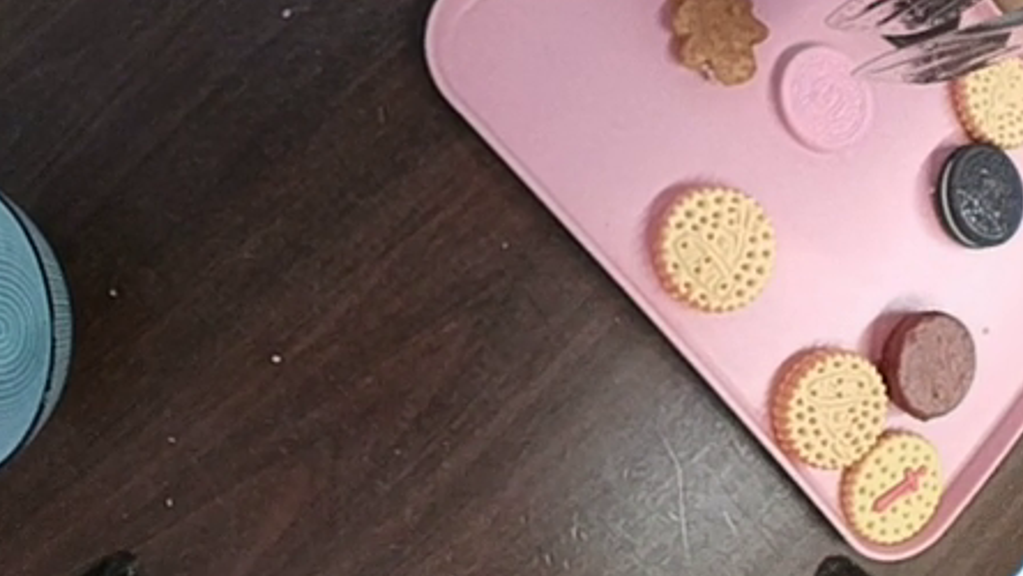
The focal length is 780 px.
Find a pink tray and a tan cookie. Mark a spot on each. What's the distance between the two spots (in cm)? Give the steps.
Pink tray: pixel (549, 38), depth ≈ 29.4 cm
Tan cookie: pixel (713, 243), depth ≈ 27.9 cm
Difference in the image plane ≈ 9.9 cm
Depth difference = 29.4 − 27.9 = 1.5 cm
Total distance = √(difference in the image plane² + depth difference²) = √(9.9² + 1.5²) = 10.0 cm
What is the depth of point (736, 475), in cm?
28.4
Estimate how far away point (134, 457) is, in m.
0.28
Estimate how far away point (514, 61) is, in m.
0.29
